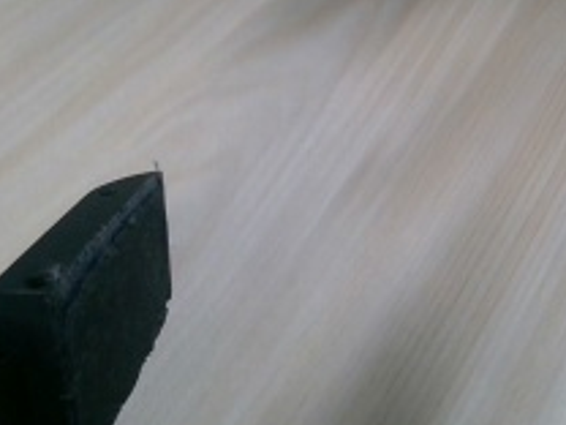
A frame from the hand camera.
Operator: Please verify whether the lens is less than 37 cm from the point at (102,74). Write 1 for yes and 0 for no.
Robot: 1
Operator: Which is farther away in this picture, the point at (53,290) or the point at (175,156)?
Robot: the point at (175,156)
Operator: Give me the range from the camera to the point at (99,148). Answer in cm. Round it.
Robot: 18 cm
Operator: Which sits further from the lens, the point at (434,91) or the point at (303,252)?
Robot: the point at (434,91)
Operator: Give the depth of the point at (47,388) relative to the camera. Answer in cm. Round it.
Robot: 7 cm
Operator: What's the spatial distance between the point at (175,156) and the point at (434,91)? Answer in cm. Round it.
Robot: 9 cm
